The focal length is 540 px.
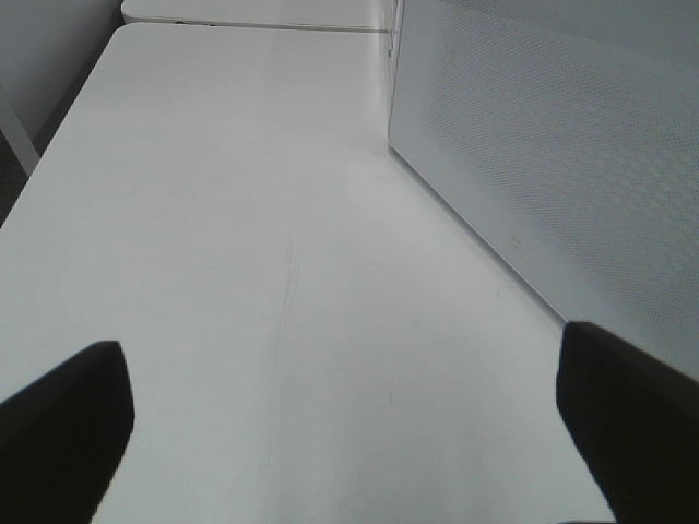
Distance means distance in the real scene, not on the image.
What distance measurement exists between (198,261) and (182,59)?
12.27 inches

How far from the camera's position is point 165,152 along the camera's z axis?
53.8 centimetres

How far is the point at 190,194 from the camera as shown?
1.641ft

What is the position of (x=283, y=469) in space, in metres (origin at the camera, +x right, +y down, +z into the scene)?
(-0.041, 0.147, 0.345)

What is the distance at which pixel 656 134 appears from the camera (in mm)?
293

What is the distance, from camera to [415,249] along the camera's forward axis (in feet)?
1.520

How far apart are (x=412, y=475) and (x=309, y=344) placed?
11.5 cm

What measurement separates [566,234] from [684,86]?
129 mm

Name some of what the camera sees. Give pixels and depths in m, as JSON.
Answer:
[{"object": "table", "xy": [220, 218], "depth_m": 0.482}, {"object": "microwave door", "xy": [546, 164], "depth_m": 0.368}]

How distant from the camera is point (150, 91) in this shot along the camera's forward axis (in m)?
0.603

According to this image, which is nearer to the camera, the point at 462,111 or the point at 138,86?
the point at 462,111

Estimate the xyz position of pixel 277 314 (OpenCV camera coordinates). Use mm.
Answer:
(-54, 60, 419)

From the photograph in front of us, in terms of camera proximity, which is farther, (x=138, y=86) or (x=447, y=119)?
(x=138, y=86)

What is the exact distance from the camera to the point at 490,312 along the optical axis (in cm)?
42.3

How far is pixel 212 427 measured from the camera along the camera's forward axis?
36.1cm

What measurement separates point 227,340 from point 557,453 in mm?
240

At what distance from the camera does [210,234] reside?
1.543 feet
